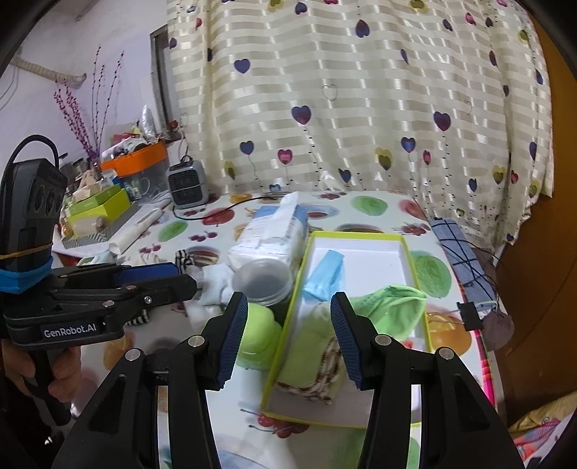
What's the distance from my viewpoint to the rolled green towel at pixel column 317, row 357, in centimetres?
About 17.8 cm.
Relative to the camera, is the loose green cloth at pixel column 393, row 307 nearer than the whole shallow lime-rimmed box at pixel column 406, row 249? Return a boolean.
true
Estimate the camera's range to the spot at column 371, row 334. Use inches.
Roughly 3.2 in.
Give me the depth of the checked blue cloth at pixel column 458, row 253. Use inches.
About 21.1 in.
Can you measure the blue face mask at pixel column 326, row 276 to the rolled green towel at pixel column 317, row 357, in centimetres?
I'd say 11.2 cm.
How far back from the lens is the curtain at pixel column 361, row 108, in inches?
Close to 21.2 in.
